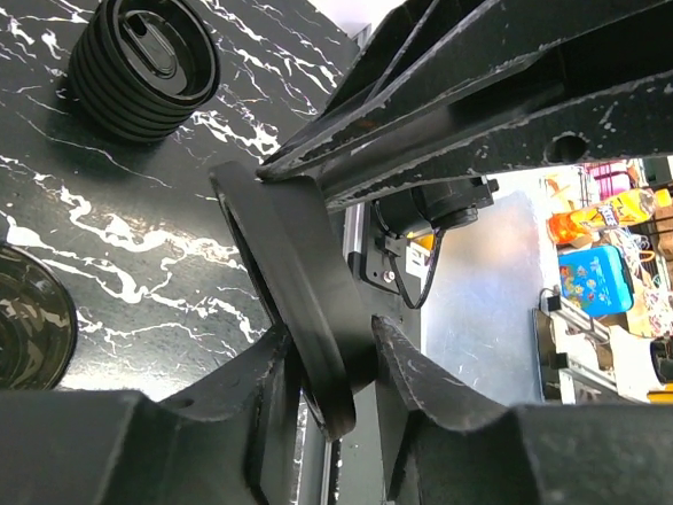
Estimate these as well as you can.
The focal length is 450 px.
Checking: how far is the point at (103, 55) from my camera right now? Reply in plain English.
The photo places the point at (103, 55) at a depth of 30 cm.

What is the direct line distance between the point at (668, 141) and the point at (104, 91)? Reply in plain English.
Measured in 3D, the distance from the point at (668, 141) to the point at (104, 91) is 33 cm.

distance from camera to the point at (407, 122)? Reply in plain English.
Seen from the camera, the point at (407, 122) lies at a depth of 12 cm.

For this image, is the point at (104, 91) less than 10 cm away from the camera?
no

Can you tell me which is farther away, the point at (668, 141) or the point at (359, 472)? Reply in plain English.
Seen from the camera, of the point at (668, 141) and the point at (359, 472) the further one is the point at (359, 472).

Which is closer to where the photo was taken from, the point at (73, 226) or the point at (170, 136)? Reply in plain English.
Looking at the point at (73, 226) and the point at (170, 136), the camera sits closer to the point at (73, 226).

